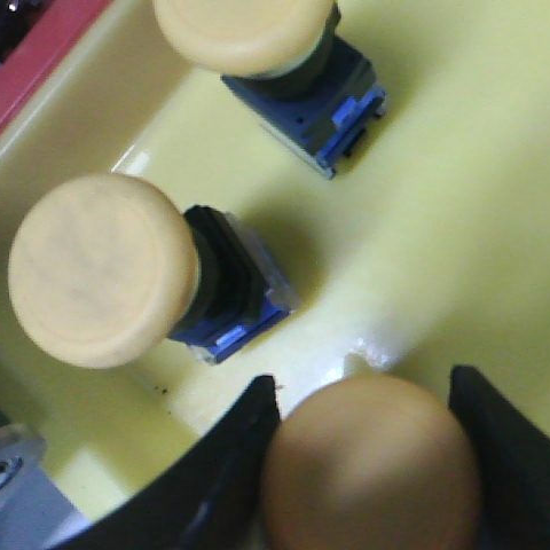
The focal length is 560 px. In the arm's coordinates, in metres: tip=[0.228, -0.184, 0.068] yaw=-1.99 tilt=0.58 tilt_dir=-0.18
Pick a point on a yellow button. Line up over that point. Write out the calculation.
Yellow button: at (104, 254)
Where the gripper would land: (374, 416)
Error right in the image ≈ -0.048 m
Error up in the image ≈ 0.032 m
Image right, in the arm's axes = (cos(yaw), sin(yaw)) = (cos(-1.99), sin(-1.99)) = (-0.407, -0.913)
Image up, in the arm's axes = (-sin(yaw), cos(yaw)) = (0.913, -0.407)
Move = error right * image right + error up * image up = -0.048 * (-0.407, -0.913) + 0.032 * (0.913, -0.407) = (0.049, 0.031) m
New position = tip + move = (0.228, -0.184) + (0.049, 0.031) = (0.277, -0.153) m
Distance to move = sqrt(0.049^2 + 0.031^2) = 0.058 m
Lined up to begin with (within 0.02 m)? 0.058 >= 0.02, so no
